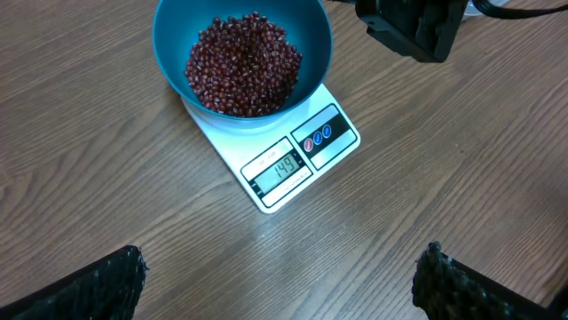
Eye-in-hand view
Compute the depth of the bowl at pixel 312,40 in camera coordinates. Answer in m. Reply in plain English.
Answer:
The bowl at pixel 312,40 lies at roughly 0.310 meters from the camera.
From where this photo was taken, how far away is the scale at pixel 297,160? Answer in m. Reply in plain English.
Answer:
Relative to the camera, the scale at pixel 297,160 sits at a depth of 0.337 meters.
Please report the distance between the lens and the spot at 286,228. Answer in m. Reply in plain English.
Answer:
From where the picture was taken, the spot at 286,228 is about 0.337 meters away.
From where this photo was taken, how far away is the spot at 445,127? Answer in m. Reply in plain English.
Answer:
The range from the camera to the spot at 445,127 is 0.393 meters.
